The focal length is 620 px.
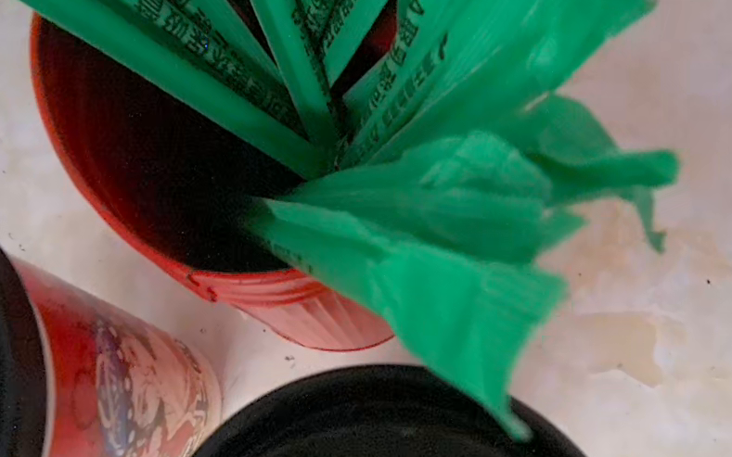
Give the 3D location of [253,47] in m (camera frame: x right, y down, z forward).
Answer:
(-0.031, -0.045, 0.180)

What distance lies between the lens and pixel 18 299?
4.39 inches

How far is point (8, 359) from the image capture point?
0.106m

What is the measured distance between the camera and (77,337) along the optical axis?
0.129 m

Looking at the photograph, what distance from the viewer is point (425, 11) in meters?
0.140

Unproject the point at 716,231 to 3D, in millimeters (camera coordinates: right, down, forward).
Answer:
(155, 3, 278)

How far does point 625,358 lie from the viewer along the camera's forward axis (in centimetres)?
26.6

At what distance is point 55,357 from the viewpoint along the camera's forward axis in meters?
0.115

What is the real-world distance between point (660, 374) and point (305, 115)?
0.606 feet

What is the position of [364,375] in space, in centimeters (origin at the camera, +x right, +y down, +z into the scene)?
(0.0, 2.2, 9.8)

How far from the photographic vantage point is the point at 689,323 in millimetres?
268

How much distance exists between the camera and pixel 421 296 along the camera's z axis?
67 mm

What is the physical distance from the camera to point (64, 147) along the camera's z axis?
0.442ft
